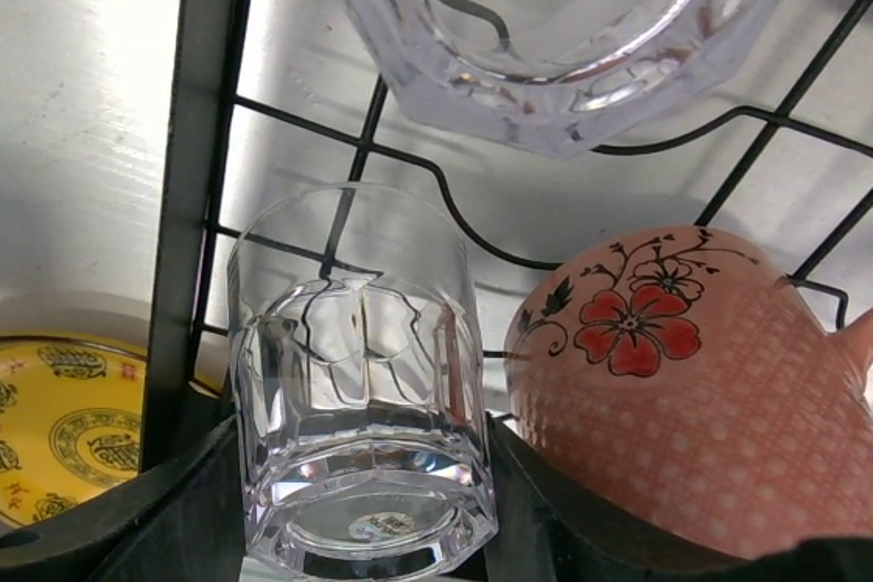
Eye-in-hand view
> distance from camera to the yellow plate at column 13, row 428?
Relative to the camera, the yellow plate sits at a depth of 244 mm.
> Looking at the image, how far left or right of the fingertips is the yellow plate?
Seen from the wrist camera, the yellow plate is offset from the fingertips by 146 mm to the left.
